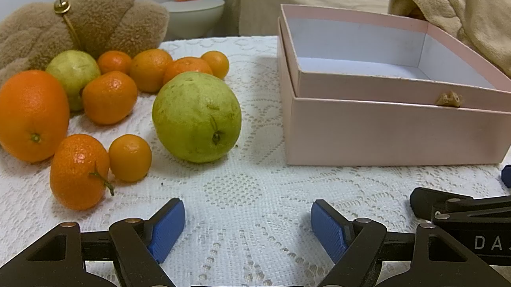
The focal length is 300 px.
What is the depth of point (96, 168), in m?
0.150
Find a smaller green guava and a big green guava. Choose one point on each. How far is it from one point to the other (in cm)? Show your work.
Smaller green guava: at (73, 70), depth ≈ 22.9 cm
Big green guava: at (197, 116), depth ≈ 16.8 cm
Difference across the image ≈ 13.6 cm
Depth difference = 22.9 − 16.8 = 6.1 cm
Total distance = √(difference across the image² + depth difference²) = √(13.6² + 6.1²) = 14.9 cm
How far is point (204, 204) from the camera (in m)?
0.170
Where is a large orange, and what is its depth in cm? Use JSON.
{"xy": [30, 114], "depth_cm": 16.6}
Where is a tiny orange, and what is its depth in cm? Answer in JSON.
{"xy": [130, 158], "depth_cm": 17.4}
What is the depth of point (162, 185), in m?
0.182
